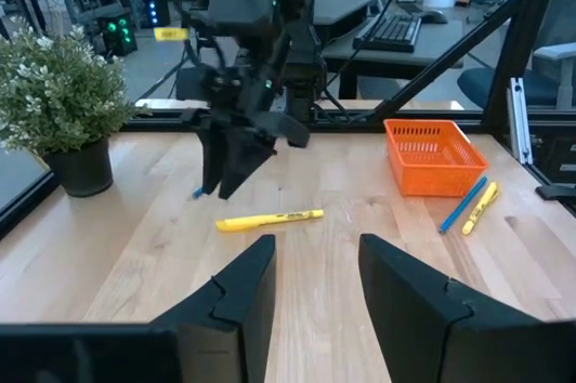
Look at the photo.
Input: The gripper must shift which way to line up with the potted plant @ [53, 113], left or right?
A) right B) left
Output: B) left
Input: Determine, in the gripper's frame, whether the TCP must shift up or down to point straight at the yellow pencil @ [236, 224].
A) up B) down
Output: B) down
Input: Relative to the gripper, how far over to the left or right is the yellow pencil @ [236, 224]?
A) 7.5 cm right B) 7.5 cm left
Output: B) 7.5 cm left
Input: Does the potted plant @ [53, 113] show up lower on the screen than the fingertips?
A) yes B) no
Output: B) no
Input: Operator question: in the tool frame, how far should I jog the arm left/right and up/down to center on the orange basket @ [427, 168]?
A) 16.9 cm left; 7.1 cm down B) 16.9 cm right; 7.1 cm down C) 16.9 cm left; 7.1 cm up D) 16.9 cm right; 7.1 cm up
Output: B) 16.9 cm right; 7.1 cm down
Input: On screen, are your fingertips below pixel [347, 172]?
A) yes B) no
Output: A) yes
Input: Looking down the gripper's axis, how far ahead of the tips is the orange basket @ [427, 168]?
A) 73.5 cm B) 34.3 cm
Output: B) 34.3 cm
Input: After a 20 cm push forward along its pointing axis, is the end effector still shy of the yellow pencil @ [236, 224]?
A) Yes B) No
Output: A) Yes
